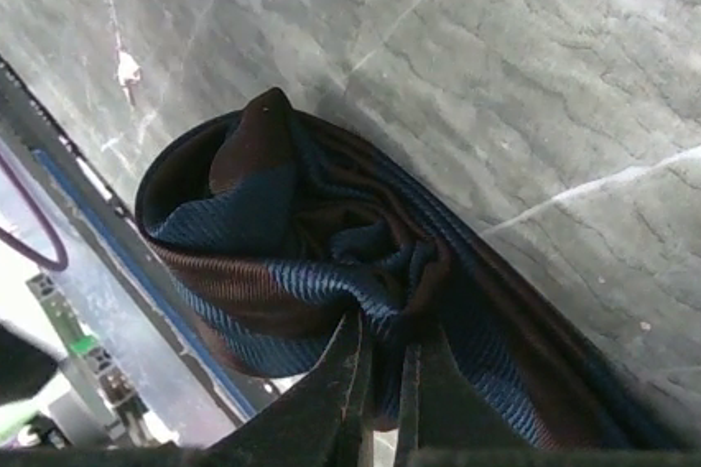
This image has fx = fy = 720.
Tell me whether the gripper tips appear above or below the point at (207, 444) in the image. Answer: above
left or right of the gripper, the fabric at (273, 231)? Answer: left
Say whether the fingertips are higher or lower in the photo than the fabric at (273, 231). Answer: lower
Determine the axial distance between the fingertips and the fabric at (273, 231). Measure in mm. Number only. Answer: 9
